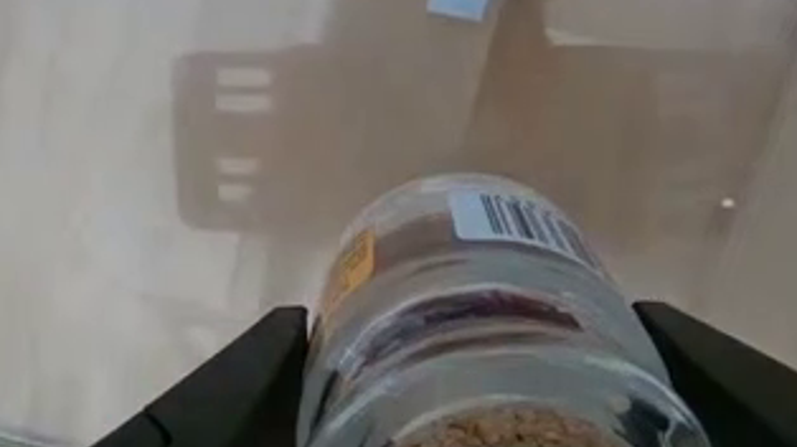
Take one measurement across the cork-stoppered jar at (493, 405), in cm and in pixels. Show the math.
Actual size ≈ 3.5 cm
Edges: (300, 405), (686, 405)
Apparent size = 686 - 300 = 386 px
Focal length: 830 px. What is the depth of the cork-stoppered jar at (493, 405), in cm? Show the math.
Distance from the camera = focal length * actual size / apparent size = 830 * 3.5 / 386 = 7.5 cm
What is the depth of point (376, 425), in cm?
6.8
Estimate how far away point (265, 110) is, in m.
0.137
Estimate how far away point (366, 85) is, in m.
0.135
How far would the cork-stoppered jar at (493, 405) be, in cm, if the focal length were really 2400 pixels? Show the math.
Distance from the camera = focal length * actual size / apparent size = 2400 * 3.5 / 386 = 21.8 cm
